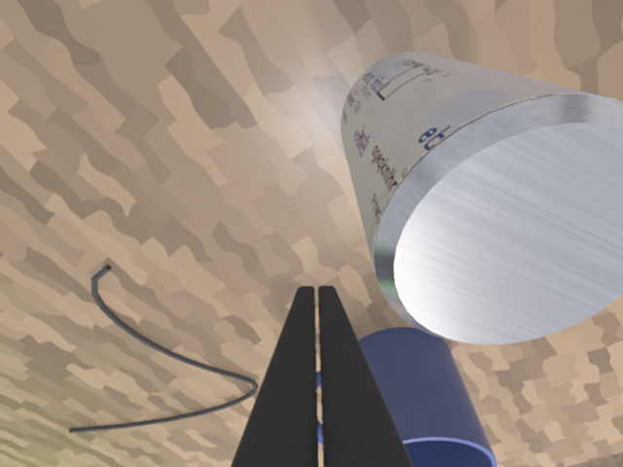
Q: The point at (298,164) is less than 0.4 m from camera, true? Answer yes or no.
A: yes
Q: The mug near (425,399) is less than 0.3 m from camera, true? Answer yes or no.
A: yes
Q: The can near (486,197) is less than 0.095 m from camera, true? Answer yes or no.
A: yes
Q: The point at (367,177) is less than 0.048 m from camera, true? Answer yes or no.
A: no
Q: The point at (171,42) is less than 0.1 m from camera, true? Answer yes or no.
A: no
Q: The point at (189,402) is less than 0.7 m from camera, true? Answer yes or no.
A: yes
